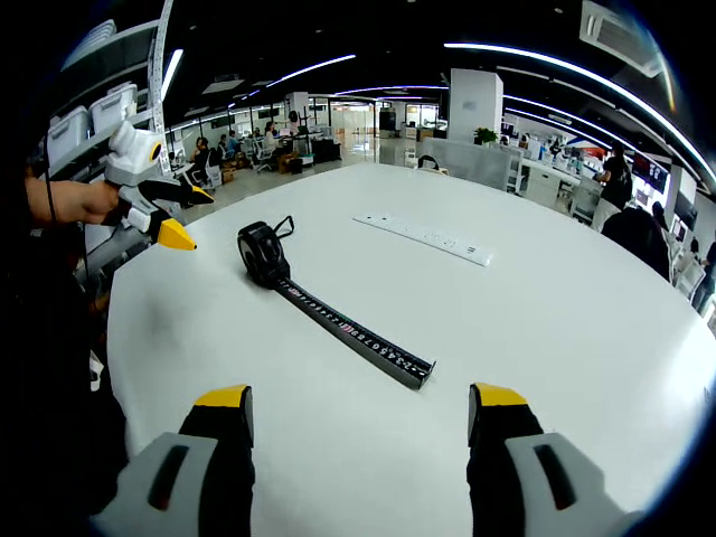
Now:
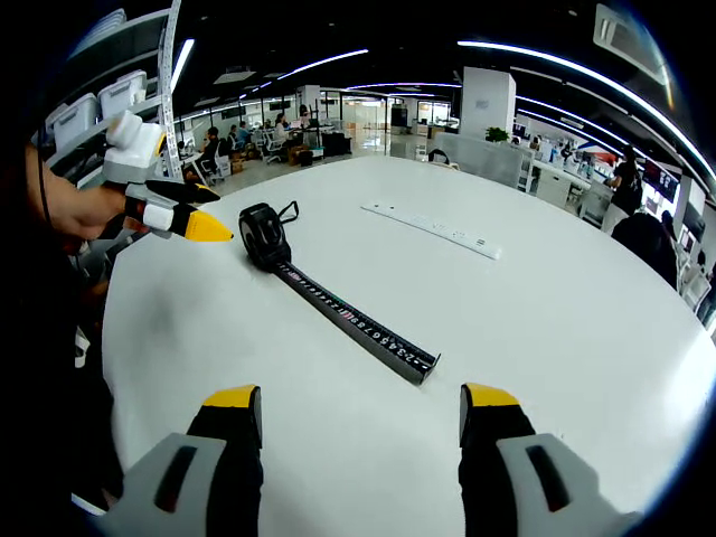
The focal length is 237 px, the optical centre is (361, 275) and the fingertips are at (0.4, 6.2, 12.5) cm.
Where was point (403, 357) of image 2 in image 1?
[401, 365]
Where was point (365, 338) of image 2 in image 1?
[365, 349]
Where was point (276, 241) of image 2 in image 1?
[276, 258]
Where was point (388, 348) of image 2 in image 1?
[387, 358]
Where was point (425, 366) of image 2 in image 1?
[422, 373]
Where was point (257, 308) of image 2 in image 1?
[260, 323]
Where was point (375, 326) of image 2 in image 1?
[374, 337]
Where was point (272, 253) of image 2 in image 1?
[272, 271]
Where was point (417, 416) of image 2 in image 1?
[416, 419]
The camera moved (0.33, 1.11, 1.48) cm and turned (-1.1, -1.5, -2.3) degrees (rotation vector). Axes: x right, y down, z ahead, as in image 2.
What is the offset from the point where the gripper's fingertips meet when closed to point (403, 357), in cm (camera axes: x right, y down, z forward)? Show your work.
In image 1: (401, 365)
Lens distortion: small
Without the rotation = (401, 365) rotated by (1.1, 1.5, 2.3) degrees = (404, 362)
Shift in y = 362 - 357 = 5 px, too small to triangulate
Depth by eye ~ 19.7 cm
Right of the camera ~ 3.6 cm
Down from the camera ~ 7.2 cm
Offset = (right, down, depth) - fingertips = (3.6, 7.2, 19.7) - (0.4, 6.2, 12.5) = (3.2, 1.0, 7.2) cm
Would the fingertips close on that exact spot? no
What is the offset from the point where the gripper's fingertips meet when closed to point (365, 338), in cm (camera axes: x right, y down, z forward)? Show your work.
In image 1: (365, 349)
Lens distortion: small
Without the rotation = (365, 349) rotated by (1.1, 1.5, 2.3) degrees = (368, 344)
Shift in y = 344 - 338 = 6 px, too small to triangulate
Depth by eye ~ 21.8 cm
Right of the camera = (x - centre x) * depth / focal length = (365 - 361) * 21.8 / 237 = 0.4 cm
Down from the camera = (y - centre y) * depth / focal length = (338 - 275) * 21.8 / 237 = 5.8 cm
Offset = (right, down, depth) - fingertips = (0.4, 5.8, 21.8) - (0.4, 6.2, 12.5) = (0.0, -0.4, 9.3) cm
Would the fingertips close on that exact spot? no
